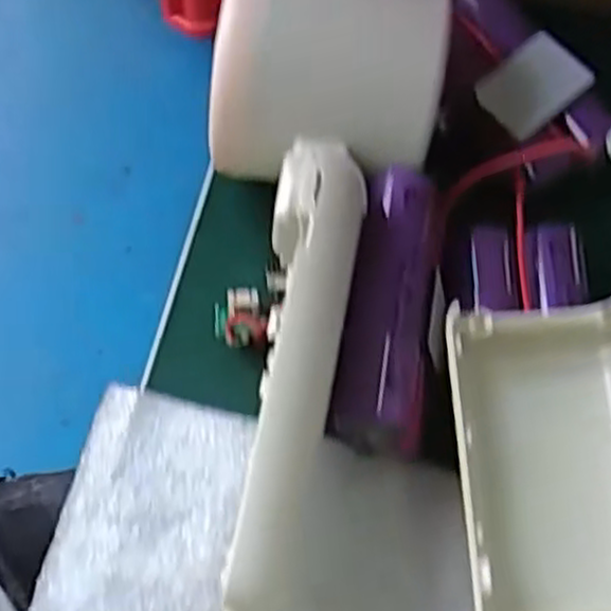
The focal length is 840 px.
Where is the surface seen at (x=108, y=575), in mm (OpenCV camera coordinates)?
(-48, 66, 200)

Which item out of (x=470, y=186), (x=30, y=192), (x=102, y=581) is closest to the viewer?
(x=102, y=581)

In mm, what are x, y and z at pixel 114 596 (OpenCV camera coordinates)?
(-46, 71, 198)

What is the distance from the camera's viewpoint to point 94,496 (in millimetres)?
209

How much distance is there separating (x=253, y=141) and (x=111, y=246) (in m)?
0.853

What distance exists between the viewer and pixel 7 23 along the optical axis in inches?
46.59

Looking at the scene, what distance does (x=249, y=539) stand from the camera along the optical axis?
154 millimetres

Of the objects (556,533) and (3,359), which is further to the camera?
(3,359)

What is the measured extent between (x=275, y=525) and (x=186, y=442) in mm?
61

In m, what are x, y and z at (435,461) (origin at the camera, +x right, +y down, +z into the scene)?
(0.033, 0.040, 0.213)

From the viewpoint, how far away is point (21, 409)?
93.7cm

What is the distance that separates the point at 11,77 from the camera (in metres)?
1.143

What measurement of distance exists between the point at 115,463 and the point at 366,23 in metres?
0.127

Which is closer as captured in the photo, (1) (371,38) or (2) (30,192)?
(1) (371,38)

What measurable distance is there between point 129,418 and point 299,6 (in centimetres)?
11.2

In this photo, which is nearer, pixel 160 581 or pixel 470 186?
pixel 160 581

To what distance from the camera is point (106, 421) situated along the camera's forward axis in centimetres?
21.6

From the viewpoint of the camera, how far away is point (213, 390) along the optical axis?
22.2 cm

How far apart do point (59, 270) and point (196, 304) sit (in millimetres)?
839

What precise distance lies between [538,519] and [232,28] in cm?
13.5

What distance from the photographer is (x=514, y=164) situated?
0.219 m

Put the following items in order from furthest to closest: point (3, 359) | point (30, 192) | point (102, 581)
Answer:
point (30, 192)
point (3, 359)
point (102, 581)

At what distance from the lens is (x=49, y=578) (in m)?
0.200
